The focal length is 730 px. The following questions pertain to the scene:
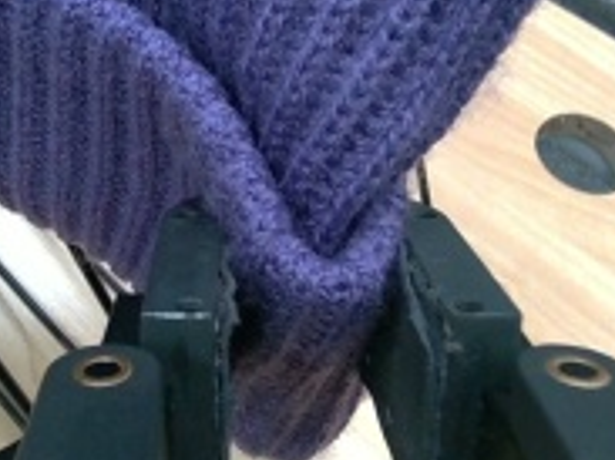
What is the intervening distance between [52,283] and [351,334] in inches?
9.15

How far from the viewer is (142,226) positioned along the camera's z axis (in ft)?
0.447

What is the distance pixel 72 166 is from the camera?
13.2 cm

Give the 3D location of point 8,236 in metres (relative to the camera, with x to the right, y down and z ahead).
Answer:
(-0.129, 0.003, 0.305)

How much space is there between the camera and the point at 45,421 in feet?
0.195

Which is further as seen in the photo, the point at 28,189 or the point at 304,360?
the point at 28,189

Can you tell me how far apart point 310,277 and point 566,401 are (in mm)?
32

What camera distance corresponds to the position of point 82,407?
62 mm

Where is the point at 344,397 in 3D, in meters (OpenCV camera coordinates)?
(0.005, 0.025, 0.110)

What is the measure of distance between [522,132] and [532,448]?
325mm

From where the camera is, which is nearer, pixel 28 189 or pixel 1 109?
pixel 1 109

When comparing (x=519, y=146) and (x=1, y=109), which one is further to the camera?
(x=519, y=146)

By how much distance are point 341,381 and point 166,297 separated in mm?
36

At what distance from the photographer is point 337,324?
9.1cm

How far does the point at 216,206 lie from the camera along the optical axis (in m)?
0.094

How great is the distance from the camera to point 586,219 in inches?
13.85

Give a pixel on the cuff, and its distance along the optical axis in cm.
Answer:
(82, 92), 10.9 cm

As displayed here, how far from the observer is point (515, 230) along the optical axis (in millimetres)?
343
